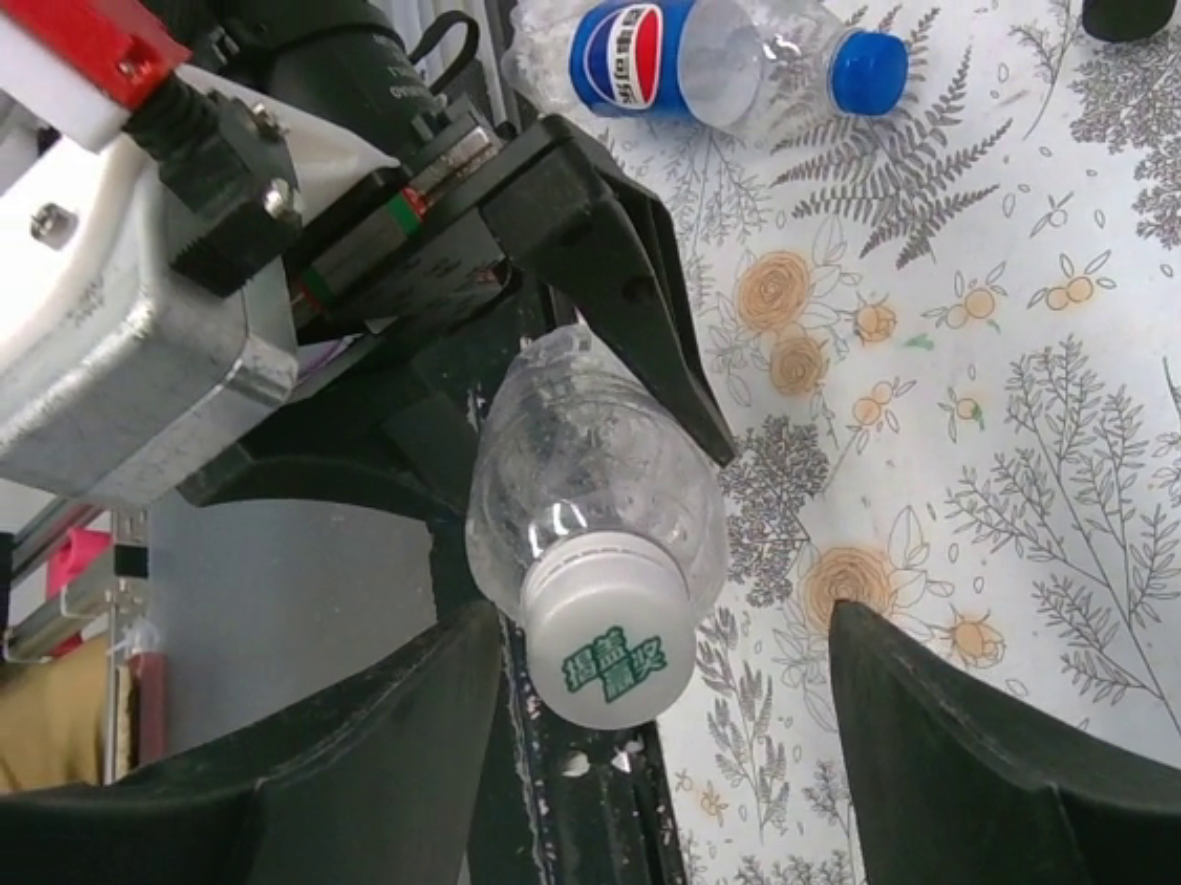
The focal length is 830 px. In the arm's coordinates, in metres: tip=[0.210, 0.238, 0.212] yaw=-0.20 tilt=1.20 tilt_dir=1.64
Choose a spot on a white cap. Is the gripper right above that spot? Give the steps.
White cap: at (609, 619)
Where the gripper would land: (664, 618)
Gap right in the image ≈ -0.001 m
Gap up in the image ≈ -0.002 m
Image right, in the arm's axes = (cos(yaw), sin(yaw)) = (cos(-0.20), sin(-0.20)) = (0.980, -0.199)
Image up, in the arm's axes = (-sin(yaw), cos(yaw)) = (0.199, 0.980)
Move = gap right * image right + gap up * image up = -0.001 * (0.980, -0.199) + (-0.002) * (0.199, 0.980) = (-0.001, -0.002) m
New position = tip + move = (0.210, 0.238) + (-0.001, -0.002) = (0.209, 0.236) m
Length of the move = sqrt((-0.001)^2 + (-0.002)^2) = 0.002 m
Lined up (within 0.02 m)? 0.002 < 0.02, so yes
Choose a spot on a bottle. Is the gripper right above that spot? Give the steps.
Bottle: at (590, 456)
Where the gripper would land: (664, 618)
Gap right in the image ≈ -0.032 m
Gap up in the image ≈ 0.041 m
Image right, in the arm's axes = (cos(yaw), sin(yaw)) = (cos(-0.20), sin(-0.20)) = (0.980, -0.199)
Image up, in the arm's axes = (-sin(yaw), cos(yaw)) = (0.199, 0.980)
Move = gap right * image right + gap up * image up = -0.032 * (0.980, -0.199) + 0.041 * (0.199, 0.980) = (-0.023, 0.047) m
New position = tip + move = (0.210, 0.238) + (-0.023, 0.047) = (0.187, 0.285) m
Length of the move = sqrt((-0.023)^2 + 0.047^2) = 0.052 m
Lined up (within 0.02 m)? 0.052 >= 0.02, so no
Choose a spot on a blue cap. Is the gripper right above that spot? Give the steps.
Blue cap: at (869, 72)
Where the gripper would land: (664, 618)
Gap right in the image ≈ -0.006 m (measured parallel to the ground, though from here the point appears right of the landing spot)
Gap up in the image ≈ 0.230 m
Image right, in the arm's axes = (cos(yaw), sin(yaw)) = (cos(-0.20), sin(-0.20)) = (0.980, -0.199)
Image up, in the arm's axes = (-sin(yaw), cos(yaw)) = (0.199, 0.980)
Move = gap right * image right + gap up * image up = -0.006 * (0.980, -0.199) + 0.230 * (0.199, 0.980) = (0.040, 0.227) m
New position = tip + move = (0.210, 0.238) + (0.040, 0.227) = (0.250, 0.465) m
Length of the move = sqrt(0.040^2 + 0.227^2) = 0.230 m
Lined up (within 0.02 m)? 0.230 >= 0.02, so no
